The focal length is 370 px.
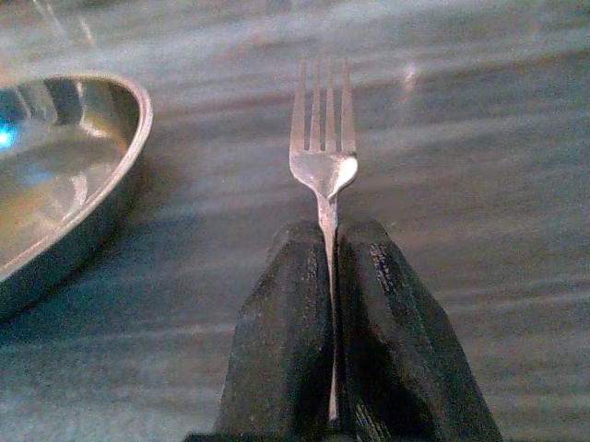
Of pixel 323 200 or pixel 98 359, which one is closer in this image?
pixel 98 359

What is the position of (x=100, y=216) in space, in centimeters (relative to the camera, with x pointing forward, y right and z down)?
(12.7, -6.8, 0.1)

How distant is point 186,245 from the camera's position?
0.411 ft

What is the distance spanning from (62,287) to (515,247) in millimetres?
143

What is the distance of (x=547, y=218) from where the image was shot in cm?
11.1

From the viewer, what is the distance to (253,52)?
0.226 m

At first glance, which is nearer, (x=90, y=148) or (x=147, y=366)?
(x=147, y=366)

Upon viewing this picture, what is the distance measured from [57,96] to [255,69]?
0.325 feet

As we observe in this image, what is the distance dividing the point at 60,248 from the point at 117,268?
0.060 feet

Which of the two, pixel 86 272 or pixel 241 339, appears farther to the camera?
pixel 86 272

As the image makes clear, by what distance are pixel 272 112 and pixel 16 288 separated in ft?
0.382

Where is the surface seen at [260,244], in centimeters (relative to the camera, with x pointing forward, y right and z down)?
(11.9, -1.2, 0.9)

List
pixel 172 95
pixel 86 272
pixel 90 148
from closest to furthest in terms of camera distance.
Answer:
1. pixel 86 272
2. pixel 90 148
3. pixel 172 95

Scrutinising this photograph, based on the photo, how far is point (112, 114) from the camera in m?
0.170

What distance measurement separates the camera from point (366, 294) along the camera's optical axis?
0.066m

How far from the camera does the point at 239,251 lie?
11.9 centimetres

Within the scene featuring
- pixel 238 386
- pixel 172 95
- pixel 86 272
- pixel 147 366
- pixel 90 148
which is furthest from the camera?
pixel 172 95

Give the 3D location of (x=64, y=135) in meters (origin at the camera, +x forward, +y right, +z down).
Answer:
(0.172, -0.109, -0.037)

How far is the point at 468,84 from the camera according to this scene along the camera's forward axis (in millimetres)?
165

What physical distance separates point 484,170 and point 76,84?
17.6cm

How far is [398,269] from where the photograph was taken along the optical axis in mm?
72

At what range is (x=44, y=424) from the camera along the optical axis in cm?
9.7

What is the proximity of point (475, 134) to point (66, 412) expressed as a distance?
15.9 centimetres
